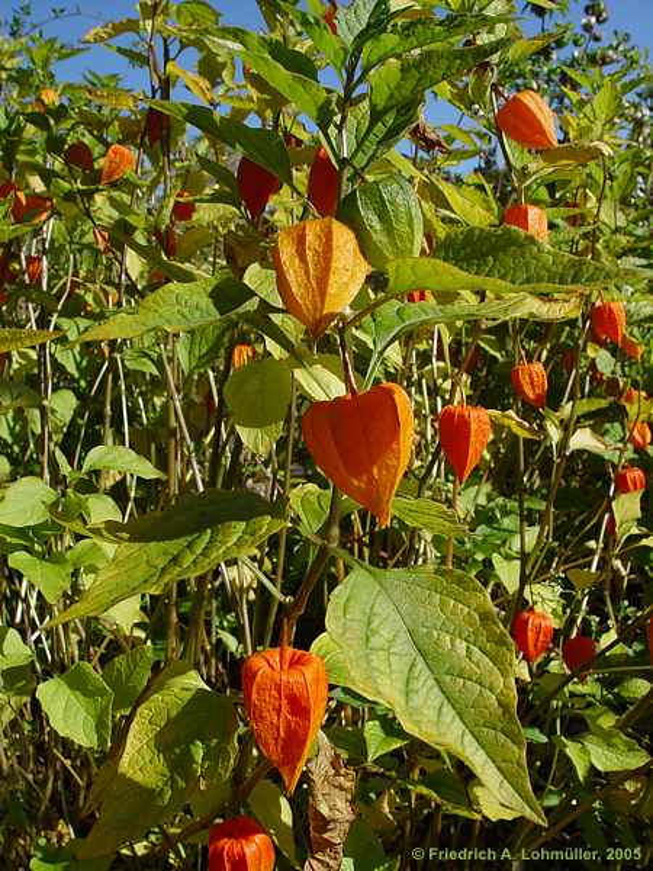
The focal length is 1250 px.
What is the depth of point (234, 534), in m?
0.448
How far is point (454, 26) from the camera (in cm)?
42.2
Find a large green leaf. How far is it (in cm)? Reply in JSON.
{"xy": [436, 668], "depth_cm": 43.1}
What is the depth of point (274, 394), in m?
0.579
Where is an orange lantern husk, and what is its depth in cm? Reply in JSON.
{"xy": [285, 706], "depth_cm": 46.1}
